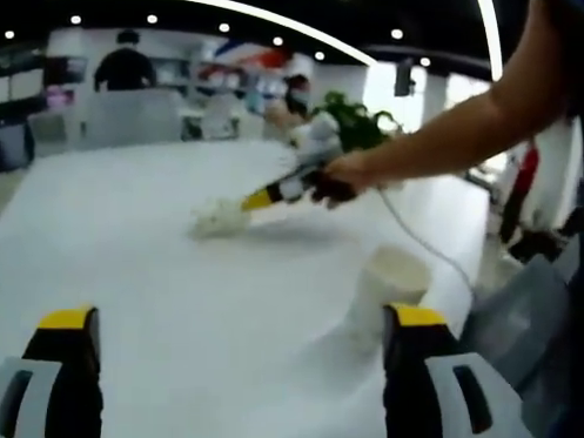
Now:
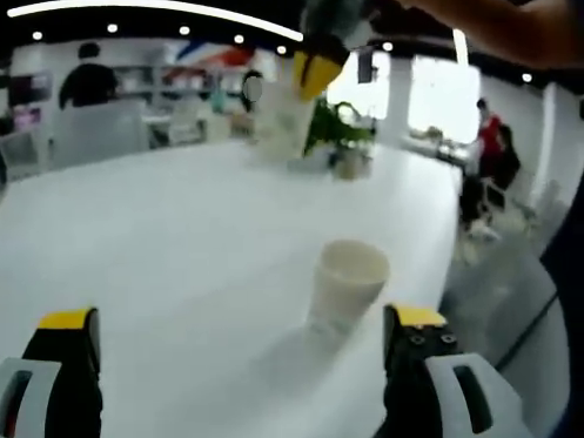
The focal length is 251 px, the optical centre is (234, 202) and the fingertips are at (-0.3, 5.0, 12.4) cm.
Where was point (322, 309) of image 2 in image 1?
[362, 313]
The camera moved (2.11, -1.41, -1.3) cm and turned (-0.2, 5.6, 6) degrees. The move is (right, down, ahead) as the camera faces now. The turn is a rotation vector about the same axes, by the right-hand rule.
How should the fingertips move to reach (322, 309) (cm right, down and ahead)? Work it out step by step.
In image 1: (362, 313)
Lens distortion: too large to triangulate
Depth by eye ≈ 22.6 cm
Right of the camera ≈ 8.8 cm
Down from the camera ≈ 10.7 cm
From the fingertips = (right, down, depth) - fingertips = (8.8, 10.7, 22.6) - (-0.3, 5.0, 12.4) = (9.1, 5.7, 10.2) cm
Between the fingers? no
